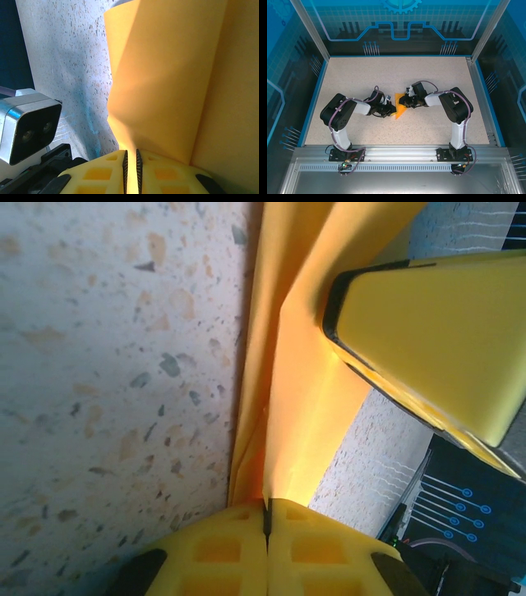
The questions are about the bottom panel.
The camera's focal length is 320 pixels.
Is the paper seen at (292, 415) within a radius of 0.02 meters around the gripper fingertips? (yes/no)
no
